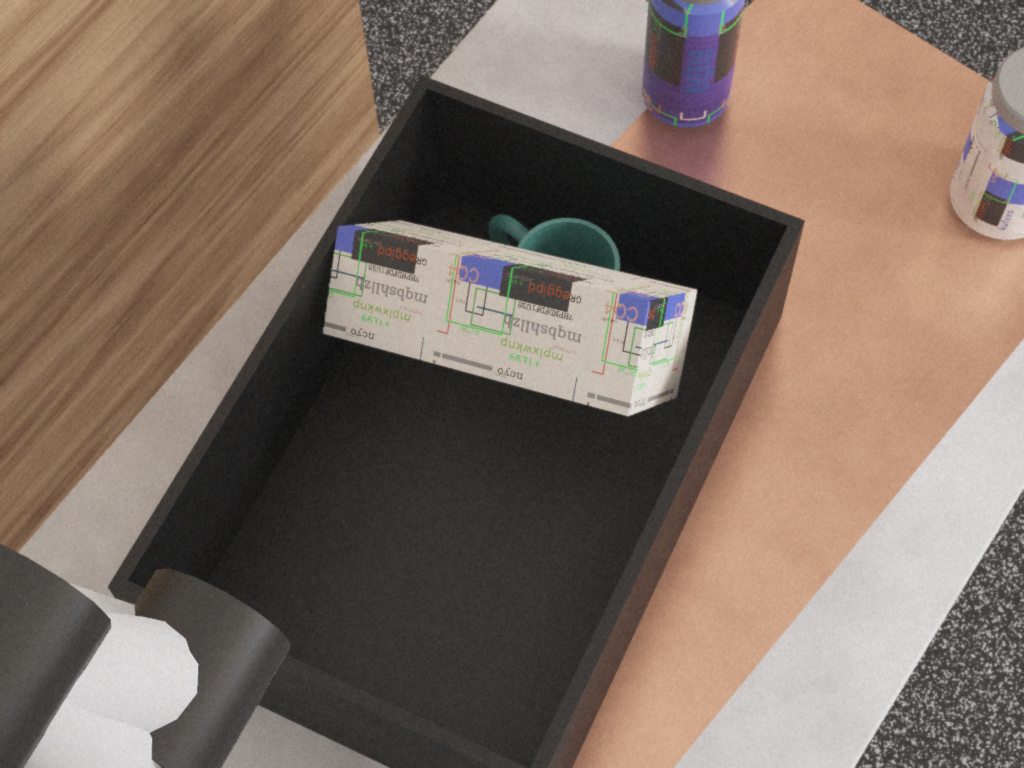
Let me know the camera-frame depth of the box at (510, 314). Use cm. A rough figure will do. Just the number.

99

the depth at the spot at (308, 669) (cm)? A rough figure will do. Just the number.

91

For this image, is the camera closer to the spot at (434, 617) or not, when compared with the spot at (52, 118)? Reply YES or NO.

YES

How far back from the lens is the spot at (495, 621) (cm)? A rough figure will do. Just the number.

105

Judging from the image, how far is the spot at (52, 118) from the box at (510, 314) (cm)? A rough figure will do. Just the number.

44

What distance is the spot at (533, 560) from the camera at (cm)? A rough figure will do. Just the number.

106

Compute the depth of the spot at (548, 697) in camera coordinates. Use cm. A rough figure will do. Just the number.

102

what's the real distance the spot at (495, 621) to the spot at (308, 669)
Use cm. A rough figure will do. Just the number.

17

